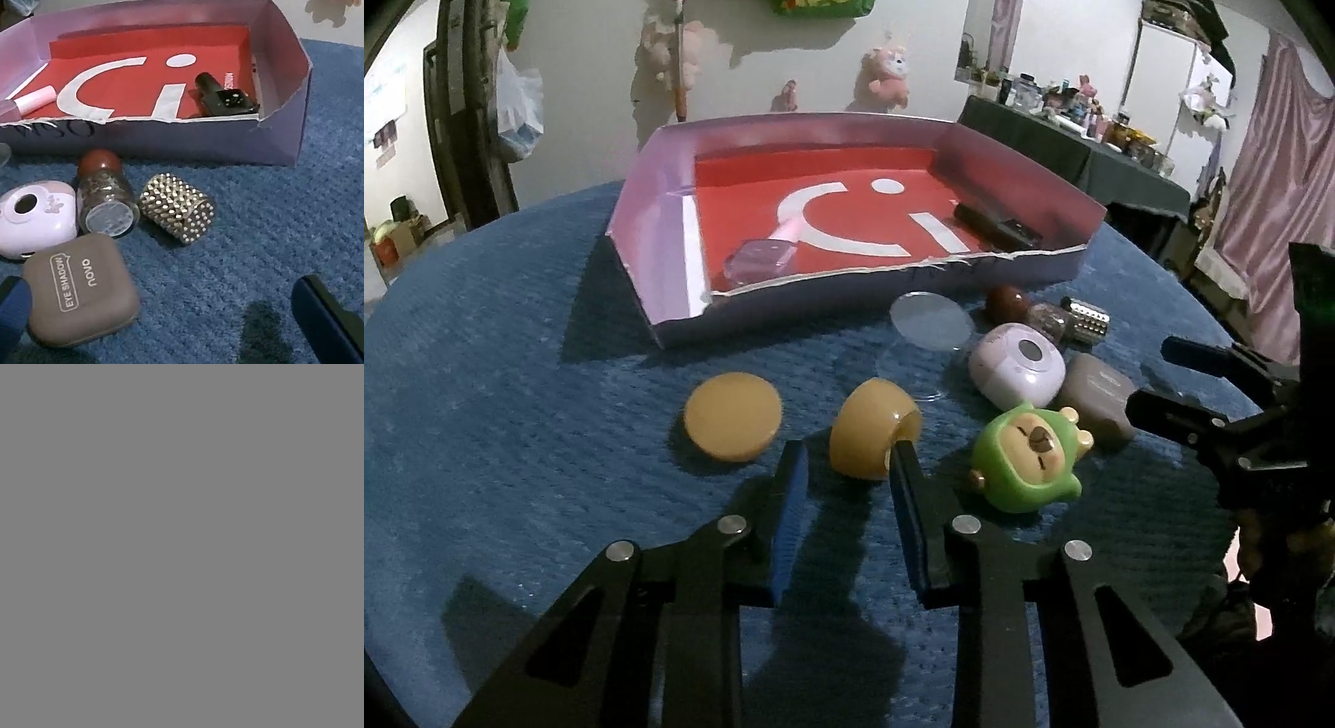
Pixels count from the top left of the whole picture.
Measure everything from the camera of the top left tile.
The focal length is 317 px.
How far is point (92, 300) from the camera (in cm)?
11.7
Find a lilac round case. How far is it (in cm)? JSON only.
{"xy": [32, 220], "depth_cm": 14.7}
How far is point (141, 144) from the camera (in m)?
0.194
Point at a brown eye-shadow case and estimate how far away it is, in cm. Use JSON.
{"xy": [82, 288], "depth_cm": 12.2}
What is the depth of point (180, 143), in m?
0.188
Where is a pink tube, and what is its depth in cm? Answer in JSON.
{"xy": [15, 107], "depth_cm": 25.2}
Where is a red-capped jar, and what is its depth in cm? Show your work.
Pixel: (106, 194)
Endpoints: (76, 193), (134, 193)
Size in pixels = 134 − 76 = 58 px
Actual size ≈ 3.0 cm
Distance = focal length × actual size ÷ size in pixels = 317 × 3.0 ÷ 58 = 16.4 cm
